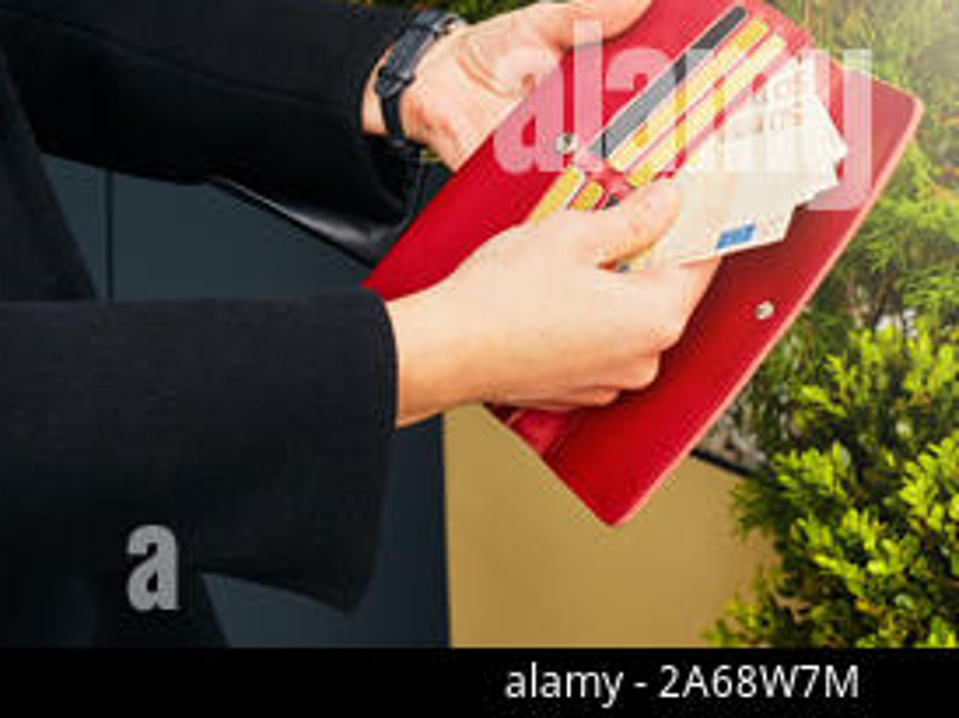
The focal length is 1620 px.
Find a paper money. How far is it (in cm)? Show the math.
Pixel: (754, 173)
Edge pixels: (659, 264), (820, 99)
Apparent span = √((820 - 659)² + (264 - 99)²) = 231 px
Real span ≈ 7.9 cm
Depth = focal length · real span / apparent span = 1620 · 7.9 / 231 = 55.4 cm
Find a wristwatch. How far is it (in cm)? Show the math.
Pixel: (407, 68)
Edge pixels: (390, 141), (428, 12)
Apparent span = √((428 - 390)² + (141 - 12)²) = 134 px
Real span ≈ 5.4 cm
Depth = focal length · real span / apparent span = 1620 · 5.4 / 134 = 65.3 cm
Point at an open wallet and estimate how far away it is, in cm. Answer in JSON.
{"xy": [642, 145], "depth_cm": 57.3}
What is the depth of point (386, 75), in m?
0.638
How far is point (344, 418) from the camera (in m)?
0.479
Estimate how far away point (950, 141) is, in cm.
86.6
